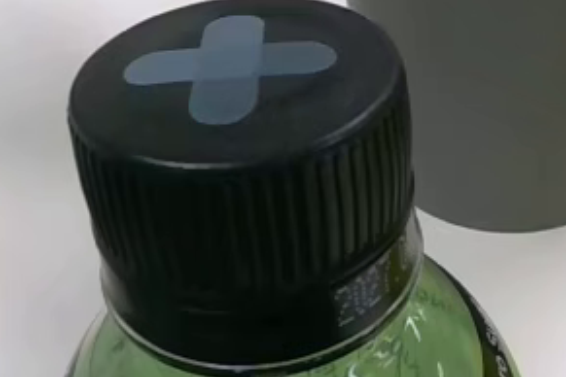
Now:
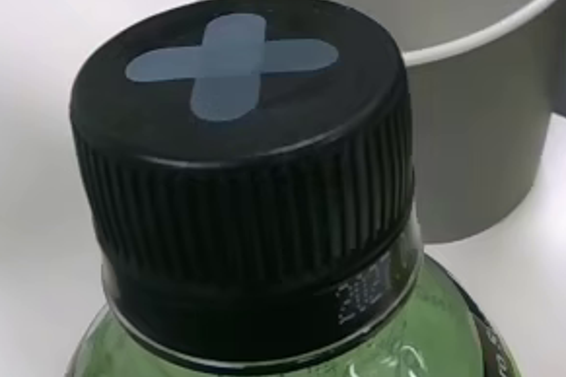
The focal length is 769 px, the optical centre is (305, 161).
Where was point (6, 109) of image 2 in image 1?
[66, 39]
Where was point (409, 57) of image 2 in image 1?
out of view
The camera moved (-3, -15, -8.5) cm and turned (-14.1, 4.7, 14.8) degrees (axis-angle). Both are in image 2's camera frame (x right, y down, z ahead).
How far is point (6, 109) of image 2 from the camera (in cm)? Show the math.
Same point in image 1: (66, 39)
Lens distortion: small
Corrected for the turn = (66, 39) rotated by (14.1, -4.7, -14.8) degrees = (-74, -90)
Disparity in y = -90 - 109 = -199 px
Pixels from centre = -90 - 161 = -251 px
Depth = (focal length × move down - pixels from centre × move ahead) / disparity = (769 × (-15) - (-251) × (-8.5)) / (-199) = (-11535 - 2133.5) / (-199) = -13668.5 / (-199) = 68.7 cm
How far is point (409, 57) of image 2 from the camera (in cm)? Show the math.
Same point in image 1: out of view, so can't triangulate
Estimated depth ≈ 32.0 cm
